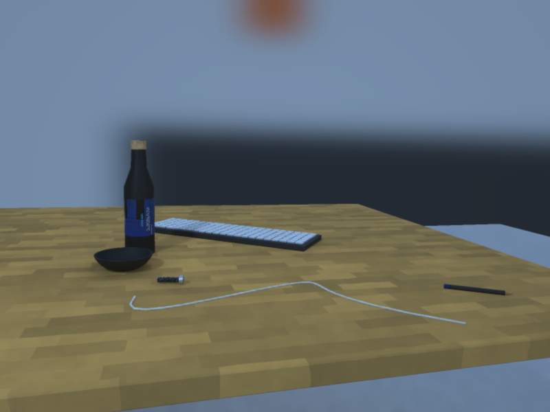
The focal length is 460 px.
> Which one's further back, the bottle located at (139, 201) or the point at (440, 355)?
I'd go with the bottle located at (139, 201).
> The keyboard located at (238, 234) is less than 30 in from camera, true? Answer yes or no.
No
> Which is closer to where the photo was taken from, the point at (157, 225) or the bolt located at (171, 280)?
The nearer one is the bolt located at (171, 280).
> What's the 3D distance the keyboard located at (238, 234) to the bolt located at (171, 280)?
That's roughly 13.4 in.
